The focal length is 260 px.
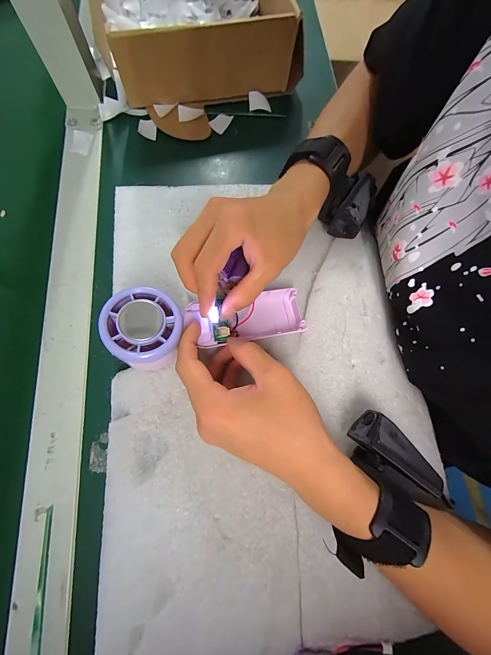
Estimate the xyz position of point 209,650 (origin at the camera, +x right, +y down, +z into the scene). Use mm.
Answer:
(-25, 223, 183)

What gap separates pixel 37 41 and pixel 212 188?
213mm

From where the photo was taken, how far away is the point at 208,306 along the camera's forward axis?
0.199 meters

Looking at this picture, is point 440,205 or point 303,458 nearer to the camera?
point 303,458

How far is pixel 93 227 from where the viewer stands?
277 millimetres

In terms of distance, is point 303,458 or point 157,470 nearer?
point 303,458

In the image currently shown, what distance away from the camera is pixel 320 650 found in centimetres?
18.5

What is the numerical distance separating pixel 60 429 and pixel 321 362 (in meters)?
0.233

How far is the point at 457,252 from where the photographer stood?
0.610 feet

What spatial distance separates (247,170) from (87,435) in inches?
12.92

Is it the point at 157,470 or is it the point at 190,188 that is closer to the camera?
the point at 157,470

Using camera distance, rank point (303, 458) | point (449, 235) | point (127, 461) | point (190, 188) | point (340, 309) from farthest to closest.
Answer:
point (190, 188) > point (340, 309) > point (127, 461) > point (449, 235) > point (303, 458)

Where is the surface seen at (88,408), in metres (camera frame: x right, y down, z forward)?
(-0.138, 0.071, 0.231)

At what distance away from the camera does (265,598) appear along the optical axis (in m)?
0.191

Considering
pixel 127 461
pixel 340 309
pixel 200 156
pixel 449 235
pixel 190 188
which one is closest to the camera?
pixel 449 235

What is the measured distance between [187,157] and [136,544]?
0.380m

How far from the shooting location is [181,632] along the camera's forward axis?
182mm

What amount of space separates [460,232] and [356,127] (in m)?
0.147

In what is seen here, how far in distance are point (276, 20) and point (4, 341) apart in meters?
0.915

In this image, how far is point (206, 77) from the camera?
0.303 meters

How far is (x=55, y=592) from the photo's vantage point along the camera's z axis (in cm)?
19.3

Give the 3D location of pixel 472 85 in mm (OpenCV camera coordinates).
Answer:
(136, -145, 158)

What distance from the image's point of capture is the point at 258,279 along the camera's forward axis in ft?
0.673
